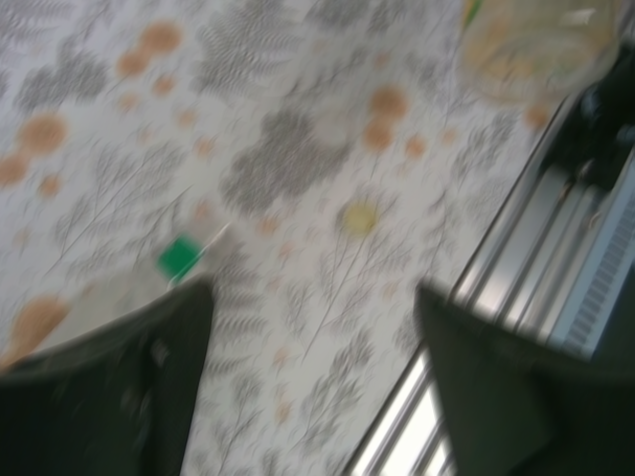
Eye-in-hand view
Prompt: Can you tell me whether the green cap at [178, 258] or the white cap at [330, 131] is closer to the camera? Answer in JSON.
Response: {"answer": "green cap"}

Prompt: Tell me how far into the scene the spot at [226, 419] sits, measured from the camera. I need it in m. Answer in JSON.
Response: {"answer_m": 0.311}

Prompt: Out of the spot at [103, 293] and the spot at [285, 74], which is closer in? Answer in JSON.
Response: {"answer": "spot at [103, 293]"}

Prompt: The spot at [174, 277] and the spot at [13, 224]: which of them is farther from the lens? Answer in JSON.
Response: {"answer": "spot at [13, 224]"}

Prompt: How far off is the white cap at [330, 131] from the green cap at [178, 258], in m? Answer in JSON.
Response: {"answer_m": 0.191}

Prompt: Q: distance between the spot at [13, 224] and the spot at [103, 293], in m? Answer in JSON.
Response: {"answer_m": 0.100}

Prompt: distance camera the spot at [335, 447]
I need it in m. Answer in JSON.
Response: {"answer_m": 0.315}

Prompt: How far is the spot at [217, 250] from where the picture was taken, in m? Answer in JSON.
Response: {"answer_m": 0.303}

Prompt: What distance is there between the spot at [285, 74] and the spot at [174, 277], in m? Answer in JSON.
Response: {"answer_m": 0.238}

